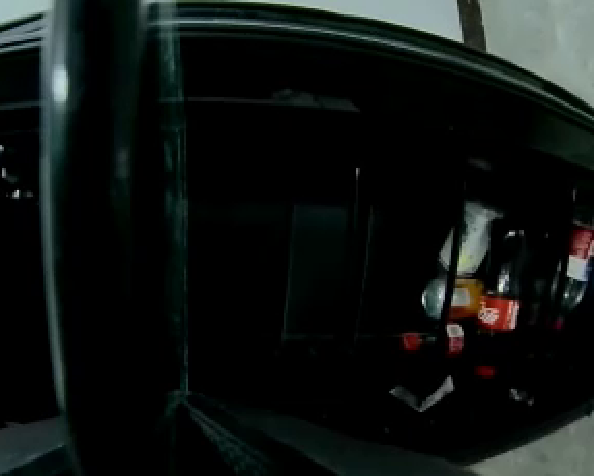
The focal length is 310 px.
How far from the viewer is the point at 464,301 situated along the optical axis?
0.52 metres

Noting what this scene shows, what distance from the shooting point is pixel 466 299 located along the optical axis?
521 millimetres

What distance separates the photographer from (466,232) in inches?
21.45

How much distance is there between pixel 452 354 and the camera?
1.662 ft

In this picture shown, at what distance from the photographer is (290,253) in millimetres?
548
